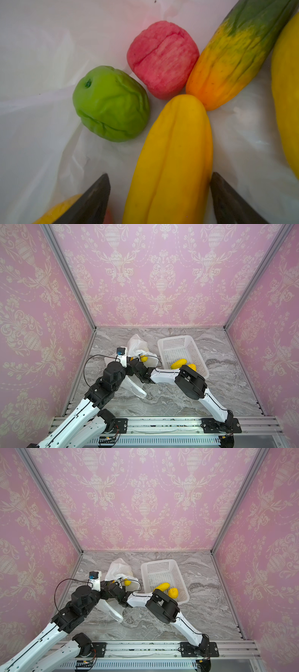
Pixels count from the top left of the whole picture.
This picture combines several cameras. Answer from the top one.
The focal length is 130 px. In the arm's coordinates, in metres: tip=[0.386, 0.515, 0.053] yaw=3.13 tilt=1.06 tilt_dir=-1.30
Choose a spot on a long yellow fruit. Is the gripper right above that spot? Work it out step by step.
Long yellow fruit: pixel (173, 154)
Where the gripper would land: (157, 180)
Offset right in the image ~ 0.019 m
Offset up in the image ~ 0.013 m
Image right, in the arm's axes = (cos(yaw), sin(yaw)) = (cos(3.13), sin(3.13)) = (-1.000, 0.012)
Image up, in the arm's axes = (-sin(yaw), cos(yaw)) = (-0.012, -1.000)
Move = offset right * image right + offset up * image up = 0.019 * (-1.000, 0.012) + 0.013 * (-0.012, -1.000) = (-0.019, -0.013) m
Target = tip + move = (0.386, 0.515) + (-0.019, -0.013) = (0.367, 0.502) m
Length of the move = sqrt((-0.019)**2 + (-0.013)**2) = 0.023 m
Lined up (within 0.02 m)? 0.023 >= 0.02, so no
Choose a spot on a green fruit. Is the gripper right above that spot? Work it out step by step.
Green fruit: pixel (111, 104)
Where the gripper would land: (157, 180)
Offset right in the image ~ -0.033 m
Offset up in the image ~ 0.056 m
Image right, in the arm's axes = (cos(yaw), sin(yaw)) = (cos(3.13), sin(3.13)) = (-1.000, 0.012)
Image up, in the arm's axes = (-sin(yaw), cos(yaw)) = (-0.012, -1.000)
Move = offset right * image right + offset up * image up = -0.033 * (-1.000, 0.012) + 0.056 * (-0.012, -1.000) = (0.032, -0.056) m
Target = tip + move = (0.386, 0.515) + (0.032, -0.056) = (0.418, 0.459) m
Length of the move = sqrt(0.032**2 + (-0.056)**2) = 0.064 m
Lined up (within 0.02 m)? 0.064 >= 0.02, so no
